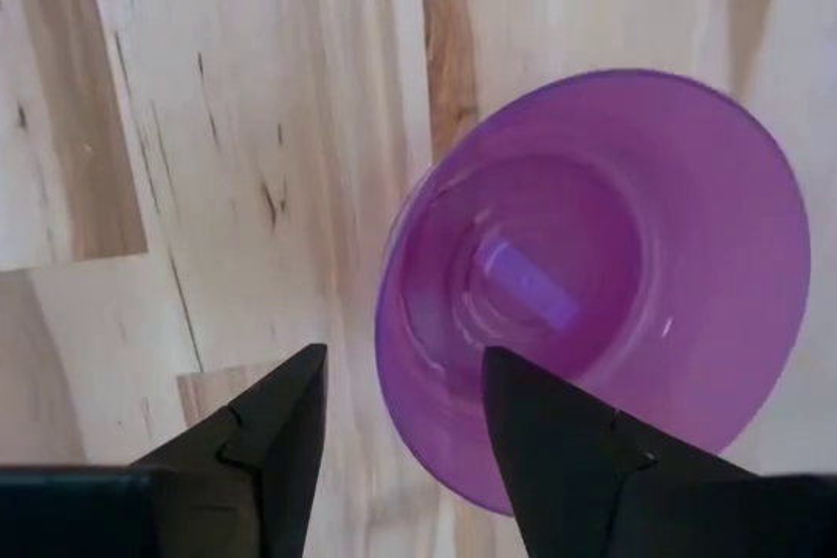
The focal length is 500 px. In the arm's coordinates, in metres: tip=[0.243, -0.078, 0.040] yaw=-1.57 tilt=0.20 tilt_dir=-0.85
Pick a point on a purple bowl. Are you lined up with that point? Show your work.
Purple bowl: pixel (600, 237)
Spot straight below the gripper: (372, 305)
Gap right in the image ≈ 0.082 m
Gap up in the image ≈ 0.020 m
Image right, in the arm's axes = (cos(yaw), sin(yaw)) = (cos(-1.57), sin(-1.57)) = (0.001, -1.000)
Image up, in the arm's axes = (-sin(yaw), cos(yaw)) = (1.000, 0.001)
Move = gap right * image right + gap up * image up = 0.082 * (0.001, -1.000) + 0.020 * (1.000, 0.001) = (0.020, -0.082) m
New position = tip + move = (0.243, -0.078) + (0.020, -0.082) = (0.263, -0.160) m
Distance to move = sqrt(0.020^2 + (-0.082)^2) = 0.084 m
Lined up (within 0.02 m)? 0.084 >= 0.02, so no
